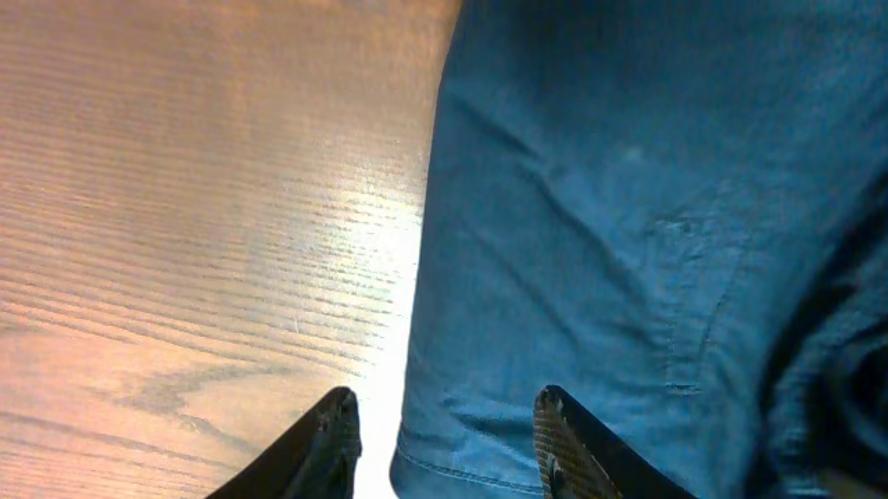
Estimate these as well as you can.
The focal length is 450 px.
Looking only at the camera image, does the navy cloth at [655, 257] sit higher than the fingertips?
yes
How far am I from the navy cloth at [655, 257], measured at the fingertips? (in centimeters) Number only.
14.7
